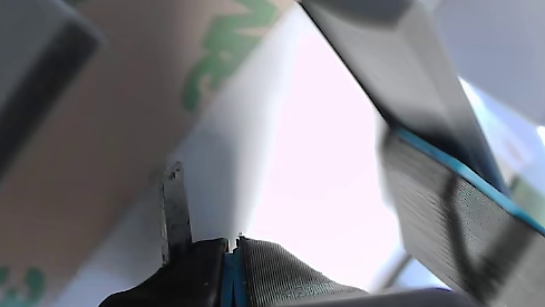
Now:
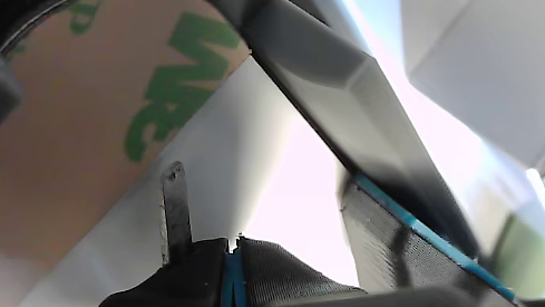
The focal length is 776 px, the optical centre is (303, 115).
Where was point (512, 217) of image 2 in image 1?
[516, 179]
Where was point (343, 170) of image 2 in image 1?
[383, 122]
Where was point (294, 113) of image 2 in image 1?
[337, 63]
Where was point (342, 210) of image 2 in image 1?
[384, 163]
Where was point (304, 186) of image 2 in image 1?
[346, 138]
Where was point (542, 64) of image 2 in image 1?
out of view
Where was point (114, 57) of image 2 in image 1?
[173, 6]
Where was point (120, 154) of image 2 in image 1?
[176, 106]
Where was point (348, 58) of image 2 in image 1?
[395, 2]
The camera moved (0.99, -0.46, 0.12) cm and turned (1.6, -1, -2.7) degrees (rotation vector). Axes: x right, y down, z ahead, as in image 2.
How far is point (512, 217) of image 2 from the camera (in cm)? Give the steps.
In image 1: (516, 179)
Lens distortion: too large to triangulate
Depth ≈ 47.7 cm
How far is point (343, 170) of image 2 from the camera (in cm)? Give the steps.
In image 1: (383, 122)
Lens distortion: small
Corrected for the turn = (383, 122) rotated by (-1.6, 1, 2.7) degrees = (396, 148)
Disparity in x = 396 - 343 = 53 px
Pixels from centre = 396 - 303 = 93 px
Depth = (focal length × move right - pixels from centre × move ahead) / disparity = (776 × 0.99 - 93 × 0.12) / 53 = (768.24 - 11.16) / 53 = 757.08 / 53 = 14.3 cm
